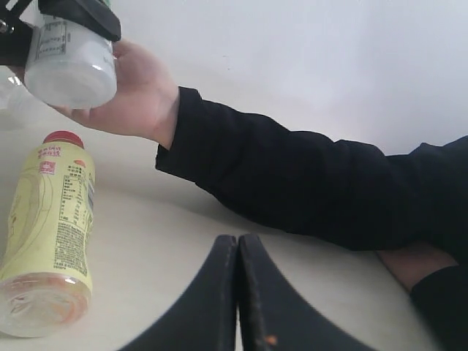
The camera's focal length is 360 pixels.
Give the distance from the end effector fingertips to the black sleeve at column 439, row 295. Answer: 371 millimetres
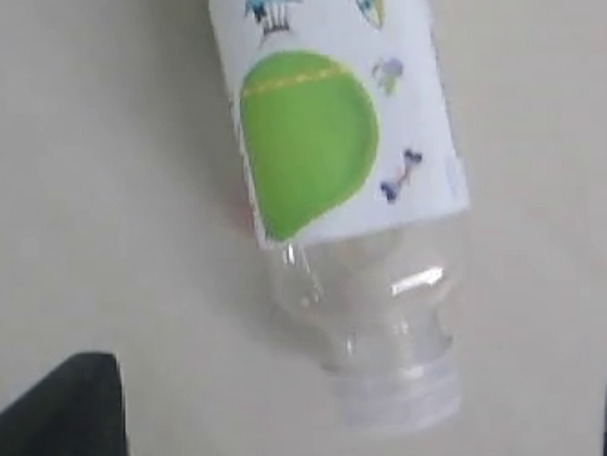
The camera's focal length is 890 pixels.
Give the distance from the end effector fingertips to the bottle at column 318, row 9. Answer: 143 millimetres
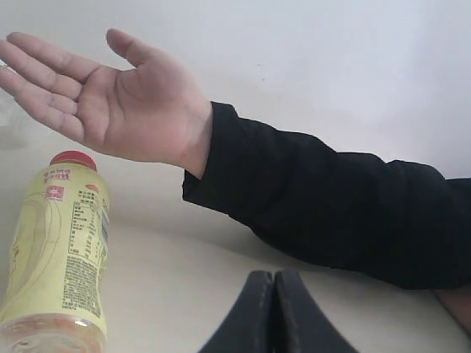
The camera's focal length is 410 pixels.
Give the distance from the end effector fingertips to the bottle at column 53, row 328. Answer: 168 millimetres
